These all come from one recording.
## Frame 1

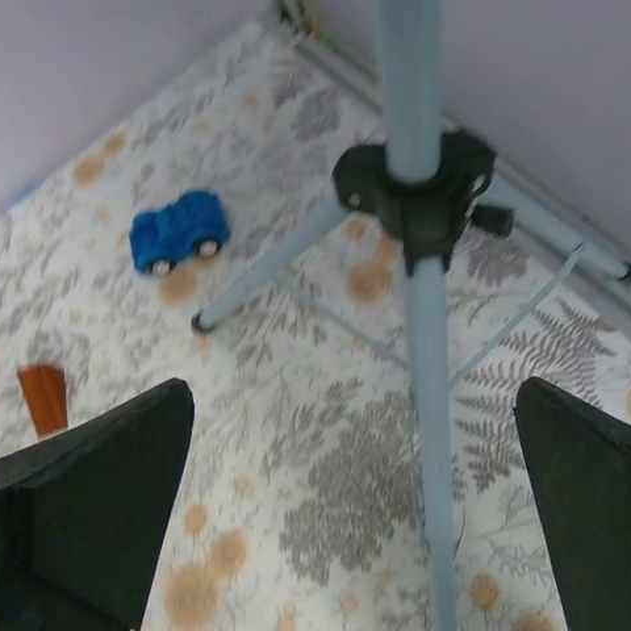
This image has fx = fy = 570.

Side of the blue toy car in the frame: left.
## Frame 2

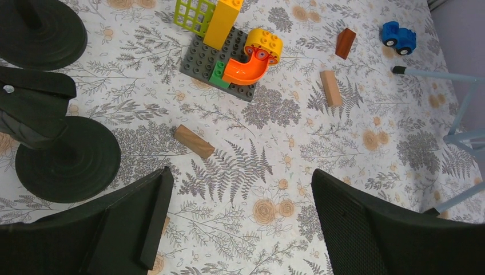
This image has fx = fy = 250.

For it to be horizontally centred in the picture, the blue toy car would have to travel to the left.
